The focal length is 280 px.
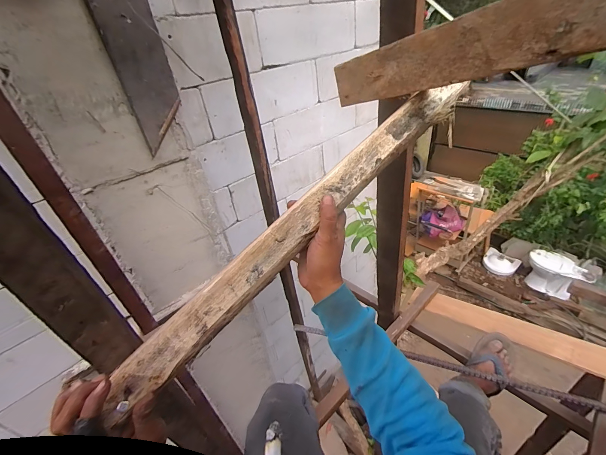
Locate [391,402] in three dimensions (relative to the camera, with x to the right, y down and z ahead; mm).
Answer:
(107, 212, 343)

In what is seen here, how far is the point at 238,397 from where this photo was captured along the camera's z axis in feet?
5.632

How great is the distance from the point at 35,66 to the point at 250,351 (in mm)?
1555

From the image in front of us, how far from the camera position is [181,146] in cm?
103.3

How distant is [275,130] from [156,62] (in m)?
0.533

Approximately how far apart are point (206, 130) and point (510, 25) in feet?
3.249

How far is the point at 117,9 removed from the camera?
2.531ft

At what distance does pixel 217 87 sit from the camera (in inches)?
41.11

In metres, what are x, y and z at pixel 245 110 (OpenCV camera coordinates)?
(-0.205, -0.417, 1.008)

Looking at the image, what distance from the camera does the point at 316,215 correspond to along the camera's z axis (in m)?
0.383

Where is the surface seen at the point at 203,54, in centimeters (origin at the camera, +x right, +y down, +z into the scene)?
(-35.4, -61.5, 100.9)

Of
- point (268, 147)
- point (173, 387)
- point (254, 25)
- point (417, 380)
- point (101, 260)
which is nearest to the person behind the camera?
point (417, 380)

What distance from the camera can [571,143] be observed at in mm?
1278

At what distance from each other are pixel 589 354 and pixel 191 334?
1.030 m

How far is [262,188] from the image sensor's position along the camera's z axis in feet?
3.863

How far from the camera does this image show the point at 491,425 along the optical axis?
503 millimetres

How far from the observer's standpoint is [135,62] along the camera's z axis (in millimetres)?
845

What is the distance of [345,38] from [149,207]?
3.777 feet

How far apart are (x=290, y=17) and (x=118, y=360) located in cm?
131.6

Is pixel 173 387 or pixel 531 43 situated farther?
pixel 173 387

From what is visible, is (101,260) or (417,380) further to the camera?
(101,260)

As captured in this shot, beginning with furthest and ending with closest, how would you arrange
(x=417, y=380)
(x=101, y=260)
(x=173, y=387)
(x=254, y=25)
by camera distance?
(x=254, y=25) → (x=101, y=260) → (x=173, y=387) → (x=417, y=380)

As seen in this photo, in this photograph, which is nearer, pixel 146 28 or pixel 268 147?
pixel 146 28
